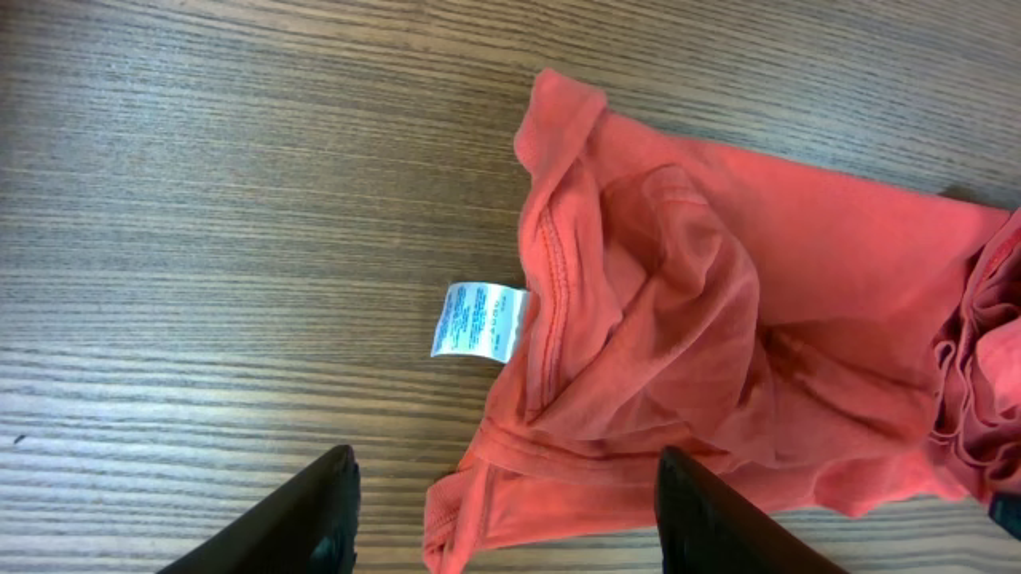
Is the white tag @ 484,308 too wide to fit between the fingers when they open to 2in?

No.

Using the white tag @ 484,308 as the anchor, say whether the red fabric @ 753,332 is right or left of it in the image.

Right.

